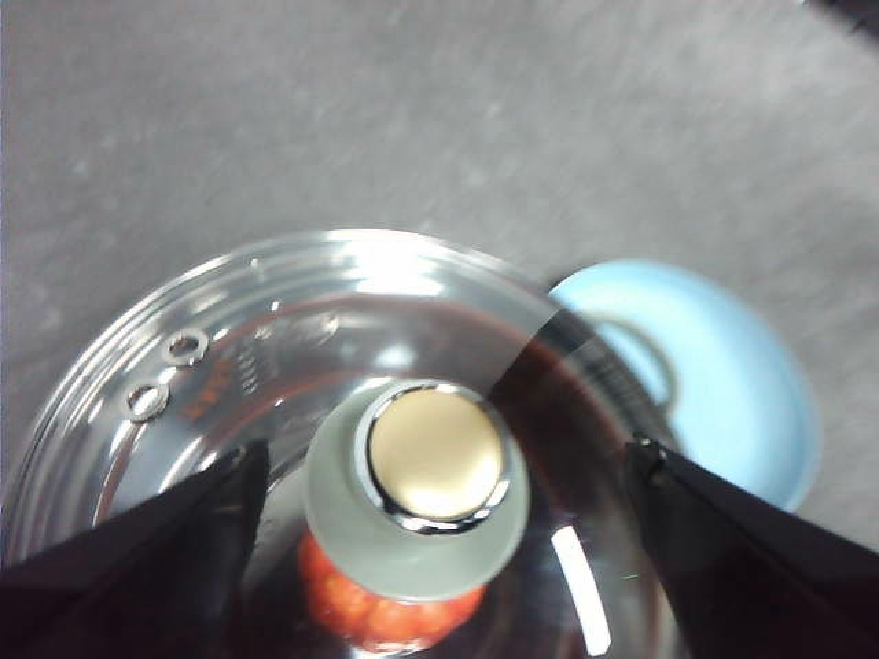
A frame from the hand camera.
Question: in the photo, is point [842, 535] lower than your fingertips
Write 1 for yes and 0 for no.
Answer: 1

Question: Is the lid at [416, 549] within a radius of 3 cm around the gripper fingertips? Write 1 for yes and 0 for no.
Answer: 0

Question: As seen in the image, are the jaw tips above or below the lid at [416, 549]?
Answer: above

